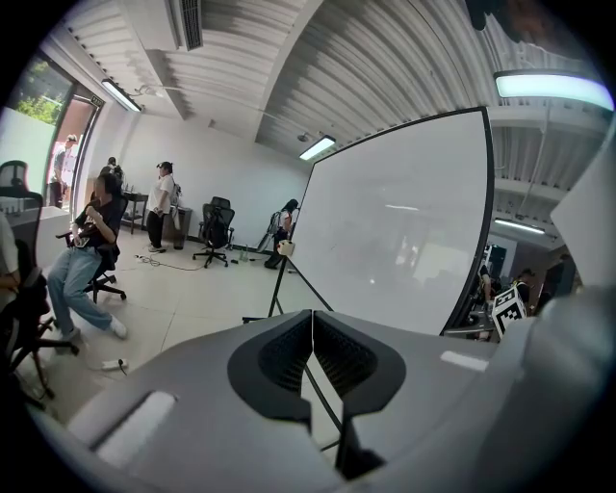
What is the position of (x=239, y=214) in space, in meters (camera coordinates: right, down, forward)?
(-1.668, -0.634, 3.176)

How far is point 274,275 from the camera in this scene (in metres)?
2.642

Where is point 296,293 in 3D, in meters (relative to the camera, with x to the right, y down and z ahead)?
(-0.217, 0.851, 2.282)

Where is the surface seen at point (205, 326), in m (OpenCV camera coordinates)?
(-0.975, 0.801, 1.061)

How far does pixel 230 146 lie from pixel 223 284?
9.686ft

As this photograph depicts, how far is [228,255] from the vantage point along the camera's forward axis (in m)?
2.820

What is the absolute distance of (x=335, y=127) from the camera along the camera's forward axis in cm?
205.5

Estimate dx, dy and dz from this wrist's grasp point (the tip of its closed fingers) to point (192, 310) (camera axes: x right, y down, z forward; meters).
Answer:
(-1.211, 0.660, 1.055)

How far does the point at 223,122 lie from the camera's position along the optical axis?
2316mm

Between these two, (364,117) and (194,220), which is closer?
(364,117)

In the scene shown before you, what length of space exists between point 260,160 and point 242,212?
131.5 cm

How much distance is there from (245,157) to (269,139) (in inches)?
27.90

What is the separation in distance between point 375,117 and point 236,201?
313.8 cm

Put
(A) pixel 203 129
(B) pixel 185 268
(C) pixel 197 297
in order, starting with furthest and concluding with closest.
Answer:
(A) pixel 203 129
(B) pixel 185 268
(C) pixel 197 297

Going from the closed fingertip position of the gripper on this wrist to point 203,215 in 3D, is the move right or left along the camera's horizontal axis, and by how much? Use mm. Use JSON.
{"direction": "left", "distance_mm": 1648}

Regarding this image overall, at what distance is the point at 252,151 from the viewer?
116.25 inches

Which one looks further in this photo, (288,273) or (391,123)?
(288,273)

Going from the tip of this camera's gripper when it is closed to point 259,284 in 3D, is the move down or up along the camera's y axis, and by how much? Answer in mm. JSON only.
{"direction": "down", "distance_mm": 631}

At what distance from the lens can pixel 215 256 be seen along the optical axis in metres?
2.314

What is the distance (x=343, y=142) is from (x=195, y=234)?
12.189 ft

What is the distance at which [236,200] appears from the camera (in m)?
3.077

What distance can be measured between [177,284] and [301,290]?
1846mm

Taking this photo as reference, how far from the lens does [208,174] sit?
2655mm

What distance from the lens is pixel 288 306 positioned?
6.077 feet

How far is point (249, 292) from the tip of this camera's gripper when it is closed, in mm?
2072

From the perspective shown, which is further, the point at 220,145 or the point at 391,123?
the point at 220,145

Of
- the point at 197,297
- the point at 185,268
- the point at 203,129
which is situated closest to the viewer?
the point at 197,297
